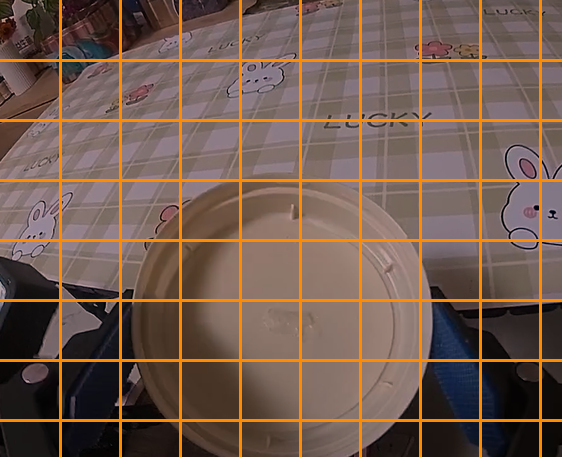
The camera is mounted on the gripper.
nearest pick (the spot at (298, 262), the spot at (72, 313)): The spot at (298, 262).
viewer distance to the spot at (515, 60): 313 mm.
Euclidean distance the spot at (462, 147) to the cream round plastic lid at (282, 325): 220 mm.
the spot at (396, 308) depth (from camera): 109 mm.
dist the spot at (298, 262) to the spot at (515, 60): 349 mm.
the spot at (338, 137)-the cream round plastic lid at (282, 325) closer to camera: The cream round plastic lid at (282, 325).
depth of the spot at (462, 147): 263 mm.
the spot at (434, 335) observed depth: 101 mm.
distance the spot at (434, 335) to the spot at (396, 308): 14 mm.
